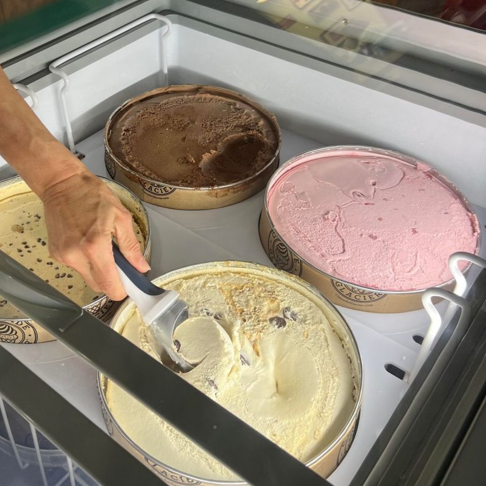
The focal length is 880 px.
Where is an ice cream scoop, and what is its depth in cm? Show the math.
Pixel: (154, 307)
Edge pixels: (113, 243), (193, 367)
Apparent size = sqrt((193 - 113)^2 + (367 - 243)^2) = 148 px
Physical size ≈ 13.1 cm
Distance from the camera = focal length * physical size / apparent size = 880 * 13.1 / 148 = 77.9 cm
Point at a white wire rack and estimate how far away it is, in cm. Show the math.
Pixel: (93, 46)
Edge pixels: (59, 101), (165, 16)
Apparent size = sqrt((165 - 59)^2 + (101 - 16)^2) = 136 px
Physical size ≈ 16.6 cm
Distance from the camera = focal length * physical size / apparent size = 880 * 16.6 / 136 = 107.4 cm
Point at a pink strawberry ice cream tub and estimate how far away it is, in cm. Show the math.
Pixel: (366, 226)
Edge pixels: (264, 205), (478, 248)
Apparent size = sqrt((478 - 264)^2 + (248 - 205)^2) = 218 px
Physical size ≈ 24.9 cm
Distance from the camera = focal length * physical size / apparent size = 880 * 24.9 / 218 = 100.5 cm
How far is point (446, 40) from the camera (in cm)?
90.4
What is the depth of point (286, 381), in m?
0.88
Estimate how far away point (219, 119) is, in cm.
114.6
